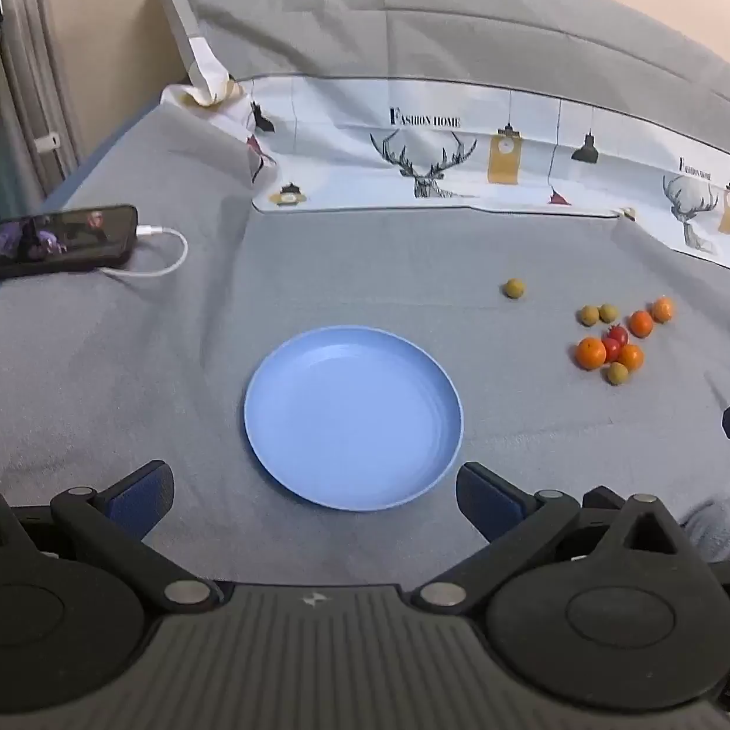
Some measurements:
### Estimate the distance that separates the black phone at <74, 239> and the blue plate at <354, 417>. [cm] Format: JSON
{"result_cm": 30}

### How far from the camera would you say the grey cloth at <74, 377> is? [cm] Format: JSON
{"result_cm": 26}

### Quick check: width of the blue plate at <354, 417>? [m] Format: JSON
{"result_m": 0.20}

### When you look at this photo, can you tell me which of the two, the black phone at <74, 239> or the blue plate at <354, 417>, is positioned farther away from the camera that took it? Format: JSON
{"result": "blue plate"}

